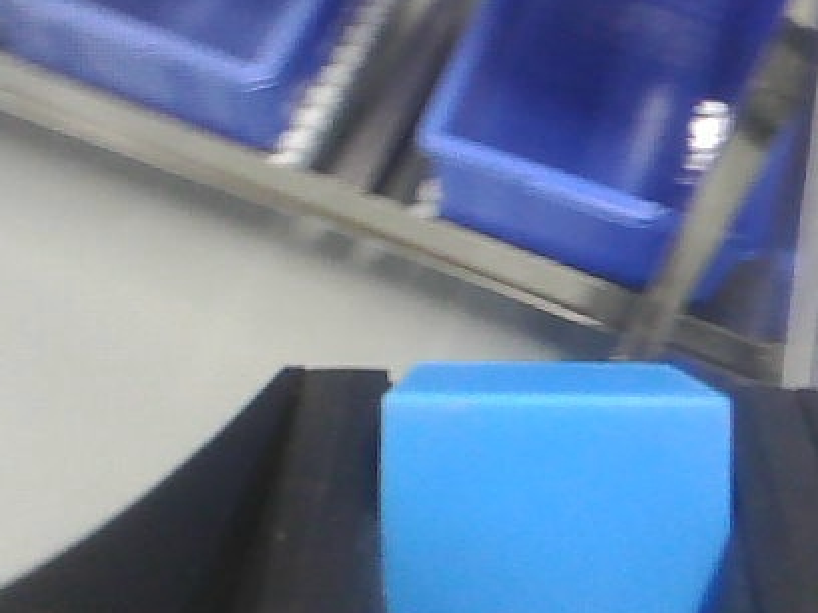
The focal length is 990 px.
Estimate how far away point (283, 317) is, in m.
1.109
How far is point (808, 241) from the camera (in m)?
0.408
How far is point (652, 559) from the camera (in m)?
0.098
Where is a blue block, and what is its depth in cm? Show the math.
Location: (556, 491)
Endpoints: (384, 557), (719, 561)
Apparent size = √((719 − 384)² + (561 − 557)²) = 335 px
Actual size ≈ 3.3 cm
Depth = focal length × actual size / apparent size = 990 × 3.3 / 335 = 9.8 cm
